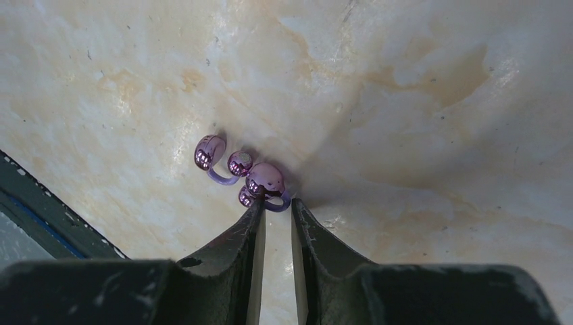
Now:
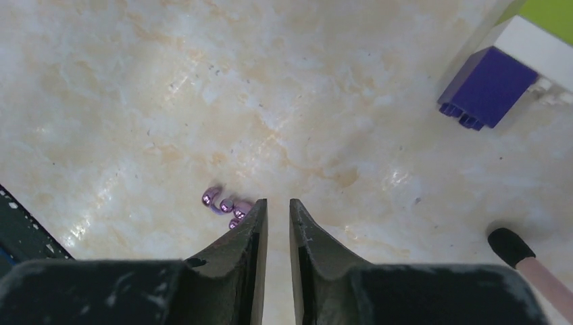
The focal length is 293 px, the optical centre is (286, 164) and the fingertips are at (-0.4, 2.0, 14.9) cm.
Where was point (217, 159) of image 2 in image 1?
[191, 82]
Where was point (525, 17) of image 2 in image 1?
out of view
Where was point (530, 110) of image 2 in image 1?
out of view
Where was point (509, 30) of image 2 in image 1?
out of view
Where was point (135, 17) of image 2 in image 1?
out of view
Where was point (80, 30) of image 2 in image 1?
out of view
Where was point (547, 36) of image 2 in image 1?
out of view
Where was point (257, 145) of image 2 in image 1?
[245, 42]
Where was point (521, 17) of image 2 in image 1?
out of view
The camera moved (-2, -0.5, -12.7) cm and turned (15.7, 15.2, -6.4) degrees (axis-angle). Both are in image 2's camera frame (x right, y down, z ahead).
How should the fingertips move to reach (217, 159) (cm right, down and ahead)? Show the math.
Match in image 1: (191, 82)
Lens distortion: small
With the camera's turn undone = (191, 82) rotated by (-15.7, -15.2, 6.4) degrees = (108, 144)
Parallax in x = 108 - 217 = -109 px
Pixels from centre = 108 - 286 = -178 px
Depth = (focal length · move right - pixels from centre · move ahead) / parallax = (293 · (-2) - (-178) · (-12.7)) / (-109) = (-586 - 2260.6) / (-109) = -2846.6 / (-109) = 26.1 cm
Right of the camera = (x - centre x) · depth / focal length = (217 - 286) · 26.1 / 293 = -6.1 cm
Down from the camera = (y - centre y) · depth / focal length = (159 - 164) · 26.1 / 293 = -0.4 cm
From the fingertips = (right, down, depth) - fingertips = (-6.1, -0.4, 26.1) - (-0.4, 2.0, 14.9) = (-5.7, -2.4, 11.2) cm
If I closed now, would that point be between the fingertips? no
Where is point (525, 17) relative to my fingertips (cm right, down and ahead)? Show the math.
Match in image 1: out of view, so can't triangulate
Estimated depth ≈ 16.6 cm
Right of the camera ≈ 13.7 cm
Down from the camera ≈ -8.4 cm
From the fingertips = (right, down, depth) - fingertips = (13.7, -8.4, 16.6) - (-0.4, 2.0, 14.9) = (14.1, -10.4, 1.7) cm
If I closed now, would that point be between the fingertips? no
